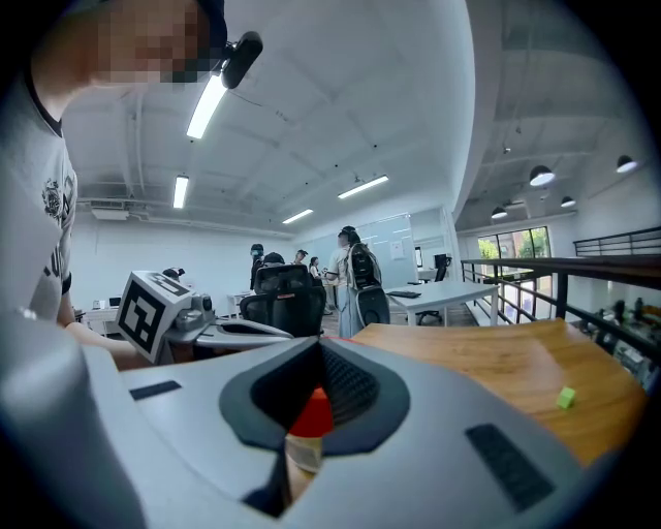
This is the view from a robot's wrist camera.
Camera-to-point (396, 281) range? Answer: The depth is 3.82 m.
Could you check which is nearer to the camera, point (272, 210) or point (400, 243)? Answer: Pretty sure it's point (400, 243).
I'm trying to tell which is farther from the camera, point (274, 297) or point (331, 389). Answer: Point (274, 297) is the more distant one.
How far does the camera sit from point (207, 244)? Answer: I'd say 3.95 m.
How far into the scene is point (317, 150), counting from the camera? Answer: Depth: 2.92 m.
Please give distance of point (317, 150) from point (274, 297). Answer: It comes to 3.36 m.
